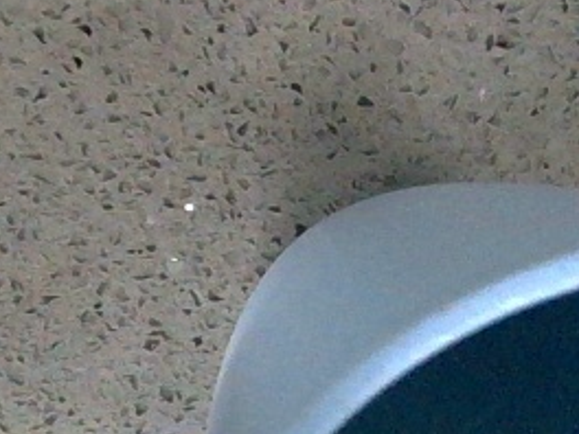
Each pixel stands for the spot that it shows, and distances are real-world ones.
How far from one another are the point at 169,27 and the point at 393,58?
4.2 centimetres

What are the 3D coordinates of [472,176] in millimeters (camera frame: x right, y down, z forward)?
(33, -7, 171)

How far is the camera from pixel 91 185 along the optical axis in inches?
6.65

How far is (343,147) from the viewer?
170 mm

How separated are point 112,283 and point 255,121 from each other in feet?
0.14

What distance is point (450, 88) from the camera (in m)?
0.17

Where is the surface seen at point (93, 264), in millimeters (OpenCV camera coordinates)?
(-39, 9, 170)

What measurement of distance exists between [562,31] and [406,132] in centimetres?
3.2

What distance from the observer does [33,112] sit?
167 millimetres

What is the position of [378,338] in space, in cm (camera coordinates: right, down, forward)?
(0.7, 1.0, 7.2)

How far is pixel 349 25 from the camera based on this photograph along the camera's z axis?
0.553 ft

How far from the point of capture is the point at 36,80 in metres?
0.17

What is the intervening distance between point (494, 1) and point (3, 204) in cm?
9.9

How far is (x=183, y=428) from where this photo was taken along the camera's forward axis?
173 millimetres

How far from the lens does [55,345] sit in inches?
6.71

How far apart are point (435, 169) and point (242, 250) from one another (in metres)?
0.04

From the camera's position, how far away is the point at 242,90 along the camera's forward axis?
16.9 cm
